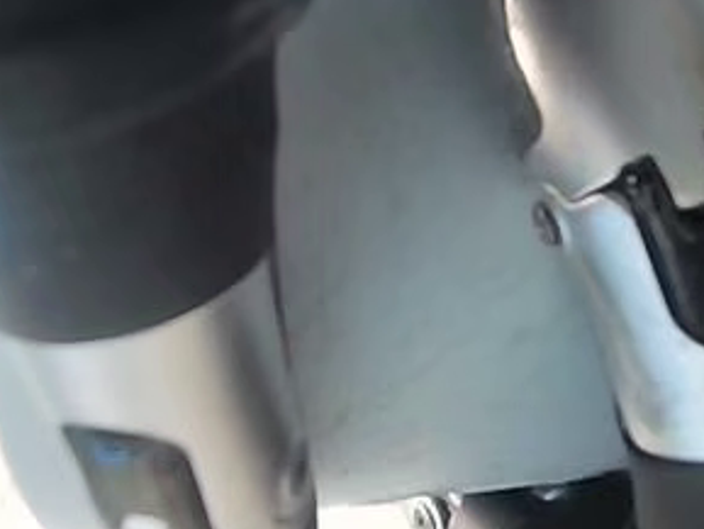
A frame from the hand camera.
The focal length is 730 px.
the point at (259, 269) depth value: 77 mm
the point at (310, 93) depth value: 85 mm
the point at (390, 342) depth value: 95 mm
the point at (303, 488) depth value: 92 mm
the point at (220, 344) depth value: 76 mm
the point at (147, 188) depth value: 64 mm
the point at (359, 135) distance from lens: 87 mm
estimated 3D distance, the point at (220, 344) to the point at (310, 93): 31 mm
